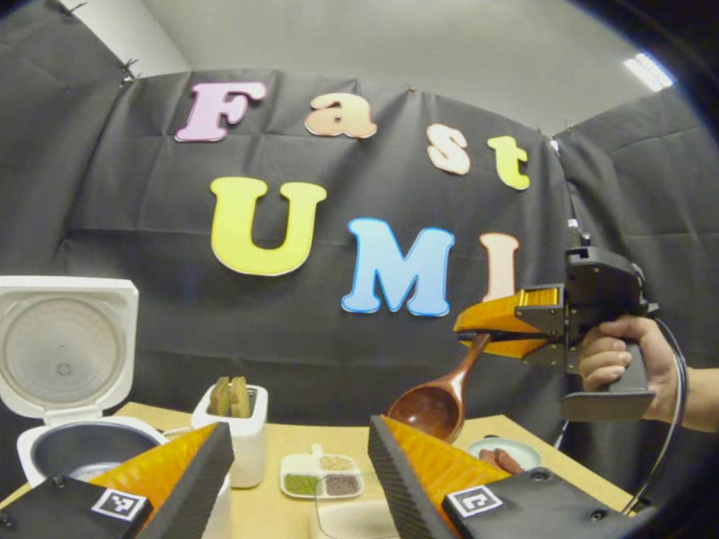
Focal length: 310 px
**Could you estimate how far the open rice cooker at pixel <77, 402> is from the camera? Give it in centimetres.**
29.0 centimetres

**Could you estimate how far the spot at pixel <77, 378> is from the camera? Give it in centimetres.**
29.5 centimetres

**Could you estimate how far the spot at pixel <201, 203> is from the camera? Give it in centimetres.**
84.1 centimetres

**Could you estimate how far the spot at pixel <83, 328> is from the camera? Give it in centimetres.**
30.6 centimetres

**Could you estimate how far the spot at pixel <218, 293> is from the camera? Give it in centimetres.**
82.3 centimetres

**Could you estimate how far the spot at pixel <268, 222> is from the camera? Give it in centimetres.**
90.4 centimetres

